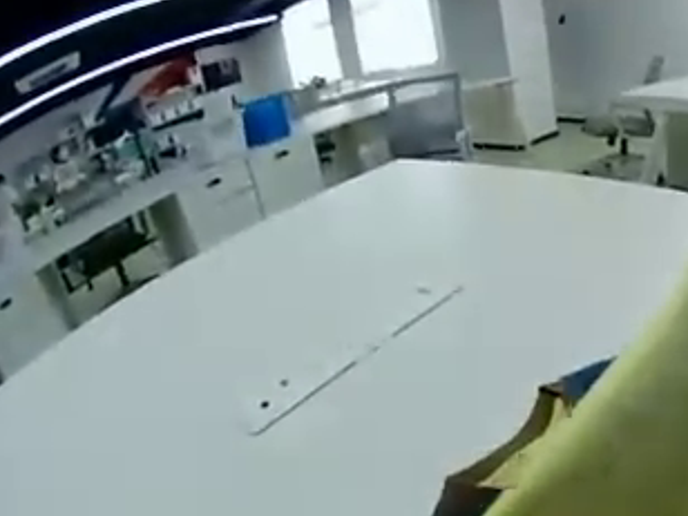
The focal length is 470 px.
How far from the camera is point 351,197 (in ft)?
3.402

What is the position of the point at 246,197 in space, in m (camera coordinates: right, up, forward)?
(-0.513, 0.319, 2.425)

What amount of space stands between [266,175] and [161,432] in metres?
2.105

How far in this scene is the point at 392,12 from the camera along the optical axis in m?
5.563

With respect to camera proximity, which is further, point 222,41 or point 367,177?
point 222,41

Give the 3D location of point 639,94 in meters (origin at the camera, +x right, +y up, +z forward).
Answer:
(1.339, 0.853, 1.853)

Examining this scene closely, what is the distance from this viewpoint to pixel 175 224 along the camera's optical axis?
2.449m

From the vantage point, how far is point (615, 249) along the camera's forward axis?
541mm

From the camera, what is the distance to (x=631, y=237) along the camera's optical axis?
1.837 feet

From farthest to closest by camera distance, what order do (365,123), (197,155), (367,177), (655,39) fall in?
(655,39)
(365,123)
(197,155)
(367,177)

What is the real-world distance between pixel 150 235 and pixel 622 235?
2933 millimetres

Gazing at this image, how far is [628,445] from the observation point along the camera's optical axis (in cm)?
14.0

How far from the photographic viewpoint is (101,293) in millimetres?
3193

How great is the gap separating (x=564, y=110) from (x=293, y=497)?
537.6cm

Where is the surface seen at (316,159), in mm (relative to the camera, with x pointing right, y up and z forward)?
(-171, 549, 2620)

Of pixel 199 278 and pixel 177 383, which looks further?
pixel 199 278

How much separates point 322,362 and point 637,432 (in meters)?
0.376

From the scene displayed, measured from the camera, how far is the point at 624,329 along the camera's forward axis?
15.51 inches

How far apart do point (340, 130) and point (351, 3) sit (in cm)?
383.6

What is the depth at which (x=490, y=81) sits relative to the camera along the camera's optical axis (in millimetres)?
3473

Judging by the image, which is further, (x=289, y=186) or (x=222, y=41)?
(x=222, y=41)

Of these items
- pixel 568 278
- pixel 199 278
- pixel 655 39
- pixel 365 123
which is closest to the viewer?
pixel 568 278

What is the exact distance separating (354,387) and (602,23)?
5.098 m
